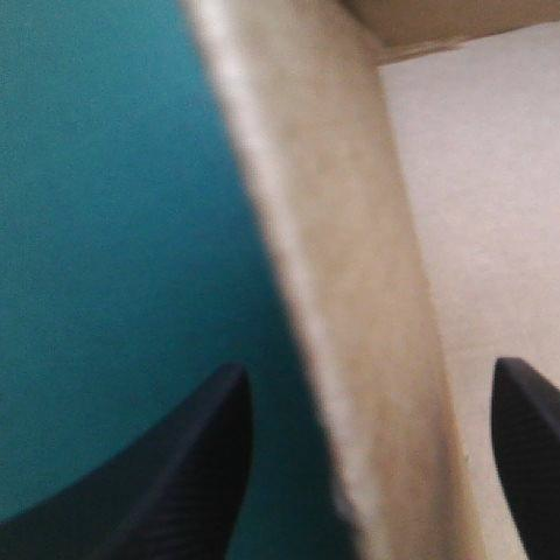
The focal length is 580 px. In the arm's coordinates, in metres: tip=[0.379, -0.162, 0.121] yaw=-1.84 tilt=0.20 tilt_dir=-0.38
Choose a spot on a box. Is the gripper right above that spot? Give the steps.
Box: at (477, 193)
Spot straight below the gripper: (370, 347)
Gap right in the picture ≈ 0.029 m
Gap up in the picture ≈ 0.040 m
Picture right, in the arm's axes = (cos(yaw), sin(yaw)) = (cos(-1.84), sin(-1.84)) = (-0.266, -0.964)
Picture up, in the arm's axes = (-sin(yaw), cos(yaw)) = (0.964, -0.266)
Move = gap right * picture right + gap up * picture up = 0.029 * (-0.266, -0.964) + 0.040 * (0.964, -0.266) = (0.031, -0.039) m
New position = tip + move = (0.379, -0.162) + (0.031, -0.039) = (0.410, -0.201) m
Length of the move = sqrt(0.031^2 + (-0.039)^2) = 0.050 m
Lined up (within 0.02 m)? 0.050 >= 0.02, so no
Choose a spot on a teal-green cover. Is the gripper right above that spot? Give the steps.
Teal-green cover: at (137, 285)
Spot straight below the gripper: (370, 347)
Gap right in the picture ≈ -0.060 m
Gap up in the picture ≈ 0.019 m
Picture right, in the arm's axes = (cos(yaw), sin(yaw)) = (cos(-1.84), sin(-1.84)) = (-0.266, -0.964)
Picture up, in the arm's axes = (-sin(yaw), cos(yaw)) = (0.964, -0.266)
Move = gap right * picture right + gap up * picture up = -0.060 * (-0.266, -0.964) + 0.019 * (0.964, -0.266) = (0.034, 0.053) m
New position = tip + move = (0.379, -0.162) + (0.034, 0.053) = (0.413, -0.109) m
Length of the move = sqrt(0.034^2 + 0.053^2) = 0.063 m
Lined up (within 0.02 m)? 0.063 >= 0.02, so no
